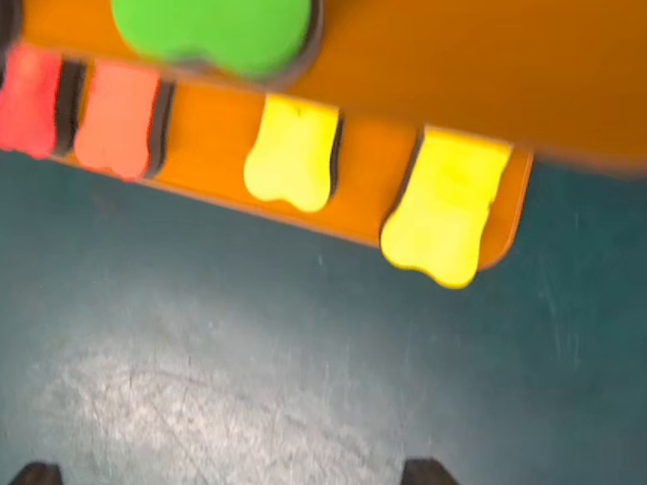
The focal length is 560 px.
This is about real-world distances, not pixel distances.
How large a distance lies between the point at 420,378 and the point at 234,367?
0.084 meters

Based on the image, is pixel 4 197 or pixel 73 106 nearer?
pixel 73 106

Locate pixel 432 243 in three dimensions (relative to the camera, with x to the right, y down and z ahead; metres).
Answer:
(0.040, -0.001, 0.237)

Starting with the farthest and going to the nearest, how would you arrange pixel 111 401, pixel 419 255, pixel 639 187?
pixel 111 401 → pixel 639 187 → pixel 419 255

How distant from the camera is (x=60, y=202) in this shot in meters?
0.273

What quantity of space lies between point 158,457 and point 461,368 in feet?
0.489

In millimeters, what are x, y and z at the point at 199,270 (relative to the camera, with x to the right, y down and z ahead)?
(-62, 12, 272)

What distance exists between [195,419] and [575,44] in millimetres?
228

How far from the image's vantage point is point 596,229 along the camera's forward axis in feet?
0.861

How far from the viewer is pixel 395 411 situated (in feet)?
0.895

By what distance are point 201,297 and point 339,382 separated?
7.4 cm

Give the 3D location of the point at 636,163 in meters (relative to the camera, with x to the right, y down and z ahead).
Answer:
(0.056, -0.015, 0.119)

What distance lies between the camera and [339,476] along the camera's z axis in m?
0.277

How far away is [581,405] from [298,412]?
4.62 inches

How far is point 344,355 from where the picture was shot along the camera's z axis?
0.892 ft

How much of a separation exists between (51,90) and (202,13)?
0.175 metres

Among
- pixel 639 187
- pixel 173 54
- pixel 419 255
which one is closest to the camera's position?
pixel 173 54

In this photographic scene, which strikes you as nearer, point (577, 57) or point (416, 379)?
point (577, 57)

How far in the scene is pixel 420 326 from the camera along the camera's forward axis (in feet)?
0.884

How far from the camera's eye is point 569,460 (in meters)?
0.271

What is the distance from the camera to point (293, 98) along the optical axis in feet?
0.397

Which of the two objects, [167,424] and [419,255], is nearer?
[419,255]

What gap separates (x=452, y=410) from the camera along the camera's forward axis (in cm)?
27.2
